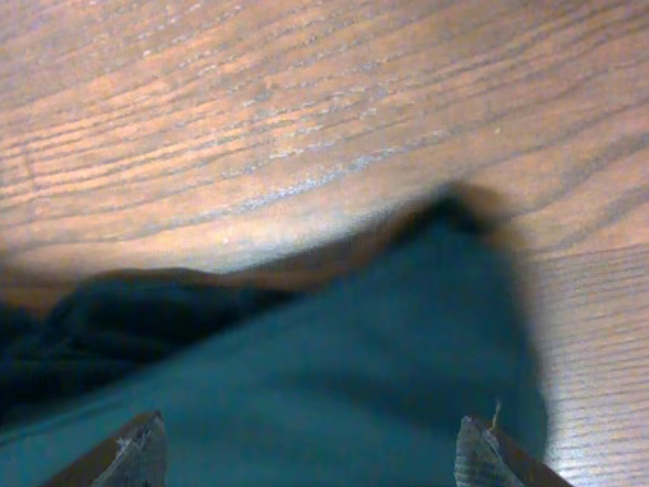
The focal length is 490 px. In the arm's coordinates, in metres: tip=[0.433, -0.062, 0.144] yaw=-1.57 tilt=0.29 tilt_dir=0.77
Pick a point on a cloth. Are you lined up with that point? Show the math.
Cloth: pixel (314, 387)
Where the gripper would land: (375, 277)
Gap right in the image ≈ -0.029 m
Gap up in the image ≈ -0.056 m
Image right, in the arm's axes = (cos(yaw), sin(yaw)) = (cos(-1.57), sin(-1.57)) = (0.001, -1.000)
Image up, in the arm's axes = (-sin(yaw), cos(yaw)) = (1.000, 0.001)
Move = gap right × image right + gap up × image up = -0.029 × (0.001, -1.000) + (-0.056) × (1.000, 0.001) = (-0.056, 0.029) m
New position = tip + move = (0.433, -0.062) + (-0.056, 0.029) = (0.377, -0.033) m
Length of the move = √((-0.056)² + 0.029²) = 0.063 m
Lined up (within 0.02 m)? 0.063 ≥ 0.02, so no
